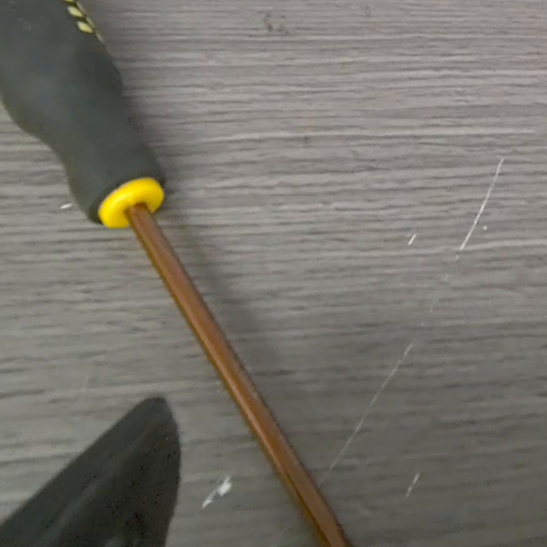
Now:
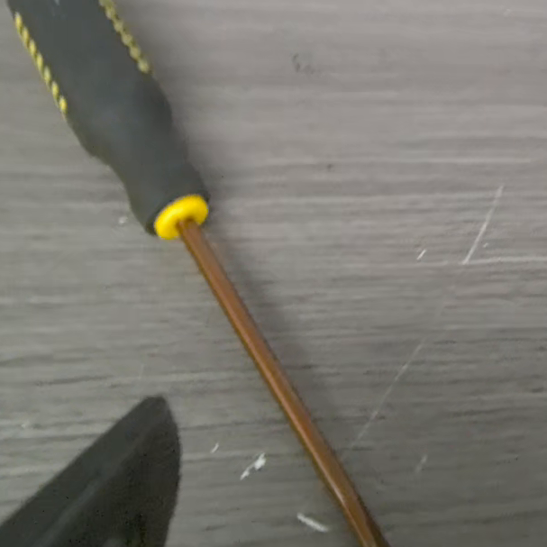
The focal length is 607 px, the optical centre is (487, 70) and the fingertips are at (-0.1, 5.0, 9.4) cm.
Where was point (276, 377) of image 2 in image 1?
[241, 386]
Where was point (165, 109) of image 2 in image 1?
[113, 77]
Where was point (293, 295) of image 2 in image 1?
[264, 289]
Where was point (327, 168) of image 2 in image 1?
[303, 143]
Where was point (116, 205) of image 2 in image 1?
[58, 188]
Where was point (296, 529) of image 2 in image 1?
out of view
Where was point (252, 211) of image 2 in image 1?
[217, 193]
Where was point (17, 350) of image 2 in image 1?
out of view
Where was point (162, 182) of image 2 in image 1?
[107, 162]
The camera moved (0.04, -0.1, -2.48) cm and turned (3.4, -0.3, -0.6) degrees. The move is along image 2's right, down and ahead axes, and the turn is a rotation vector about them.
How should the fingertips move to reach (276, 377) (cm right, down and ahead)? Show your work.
Same point in image 1: (241, 386)
Lens distortion: small
Corrected for the turn = (241, 386) rotated by (-3.4, 0.3, 0.6) degrees = (233, 430)
Disparity in y = 430 - 377 = 53 px
Pixels from centre = 430 - 70 = 360 px
Depth = (focal length * move down - pixels from centre * move ahead) / disparity = (607 * (-0.1) - 360 * (-2.48)) / 53 = (-60.7 - (-892.8)) / 53 = 832.1 / 53 = 15.7 cm
Right of the camera ≈ -5.4 cm
Down from the camera ≈ 7.4 cm
From the fingertips = (right, down, depth) - fingertips = (-5.4, 7.4, 15.7) - (-0.1, 5.0, 9.4) = (-5.3, 2.4, 6.3) cm
Between the fingers? no
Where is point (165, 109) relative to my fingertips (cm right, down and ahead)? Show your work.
Same point in image 1: (113, 77)
Lens distortion: small
Corrected for the turn = (113, 77) rotated by (-3.4, 0.3, 0.6) degrees = (116, 109)
Disparity in x = 116 - 165 = -49 px
Pixels from centre = 116 - 487 = -371 px
Depth = (focal length * move right - pixels from centre * move ahead) / disparity = (607 * 0.04 - (-371) * (-2.48)) / (-49) = (24.28 - 920.08) / (-49) = -895.8 / (-49) = 18.3 cm
Right of the camera = (x - centre x) * depth / focal length = (165 - 487) * 18.3 / 607 = -9.7 cm
Down from the camera = (y - centre y) * depth / focal length = (109 - 70) * 18.3 / 607 = 1.2 cm
From the fingertips = (right, down, depth) - fingertips = (-9.7, 1.2, 18.3) - (-0.1, 5.0, 9.4) = (-9.6, -3.8, 8.9) cm
Between the fingers? no
